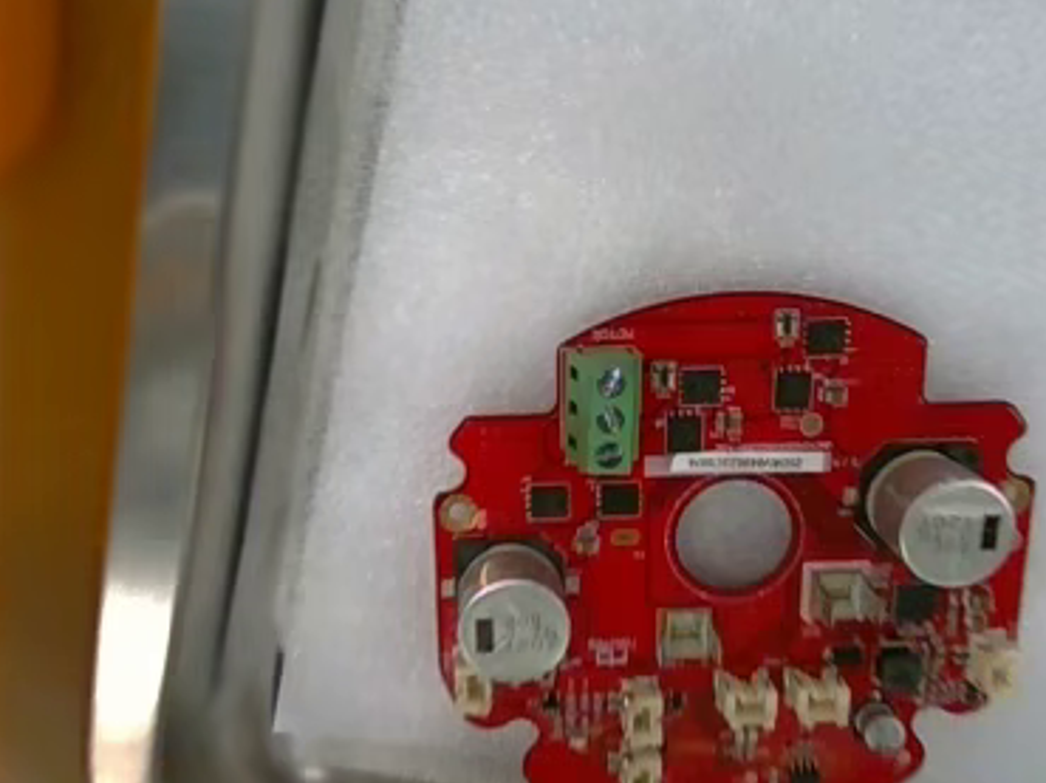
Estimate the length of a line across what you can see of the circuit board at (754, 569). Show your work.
Actual size ≈ 9.1 cm
Endpoints: (436, 569), (1021, 569)
Apparent size = 1021 - 436 = 585 px
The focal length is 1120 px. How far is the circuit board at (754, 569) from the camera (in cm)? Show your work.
Depth = focal length * actual size / apparent size = 1120 * 9.1 / 585 = 17.4 cm
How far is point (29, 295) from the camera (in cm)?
16.6
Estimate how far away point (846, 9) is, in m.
0.146
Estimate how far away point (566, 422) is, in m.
0.162
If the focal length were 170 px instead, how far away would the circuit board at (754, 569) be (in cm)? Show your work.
Depth = focal length * actual size / apparent size = 170 * 9.1 / 585 = 2.6 cm
